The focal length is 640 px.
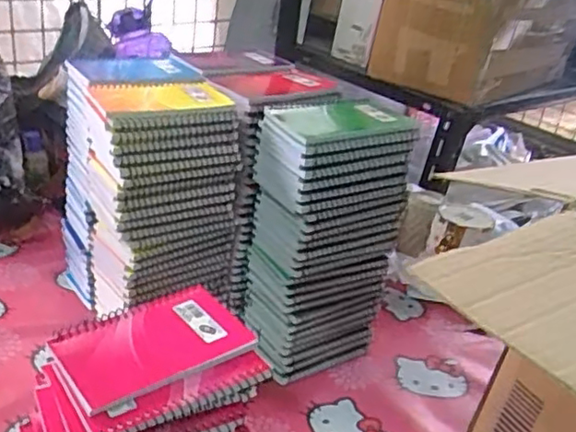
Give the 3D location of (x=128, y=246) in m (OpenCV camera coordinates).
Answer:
(-0.160, 0.030, 0.627)

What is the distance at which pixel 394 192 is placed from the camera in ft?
2.165

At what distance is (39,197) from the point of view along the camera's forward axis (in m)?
0.927

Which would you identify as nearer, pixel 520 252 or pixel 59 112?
pixel 520 252

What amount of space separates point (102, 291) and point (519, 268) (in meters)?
0.457

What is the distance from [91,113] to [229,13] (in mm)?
868

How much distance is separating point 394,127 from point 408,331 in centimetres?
28.9

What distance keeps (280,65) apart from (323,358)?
346mm

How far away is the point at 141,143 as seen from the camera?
0.587 metres

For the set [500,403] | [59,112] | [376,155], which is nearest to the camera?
[500,403]

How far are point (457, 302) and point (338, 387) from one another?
348mm

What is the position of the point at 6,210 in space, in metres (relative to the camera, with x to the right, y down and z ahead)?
(-0.390, -0.008, 0.851)

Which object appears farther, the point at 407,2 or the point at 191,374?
the point at 407,2

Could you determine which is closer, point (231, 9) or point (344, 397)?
point (344, 397)

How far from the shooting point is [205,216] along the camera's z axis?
667mm

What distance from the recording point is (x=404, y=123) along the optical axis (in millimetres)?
642

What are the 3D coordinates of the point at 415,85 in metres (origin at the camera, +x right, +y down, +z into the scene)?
(0.224, -0.232, 1.187)

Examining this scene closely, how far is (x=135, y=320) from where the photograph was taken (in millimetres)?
468

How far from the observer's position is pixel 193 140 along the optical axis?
0.614 meters

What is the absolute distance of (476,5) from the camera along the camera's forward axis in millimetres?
1054

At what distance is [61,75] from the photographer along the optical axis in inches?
37.37

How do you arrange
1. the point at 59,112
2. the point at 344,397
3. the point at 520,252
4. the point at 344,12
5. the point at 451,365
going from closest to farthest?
the point at 520,252 → the point at 344,397 → the point at 451,365 → the point at 59,112 → the point at 344,12

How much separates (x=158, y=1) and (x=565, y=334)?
1111mm
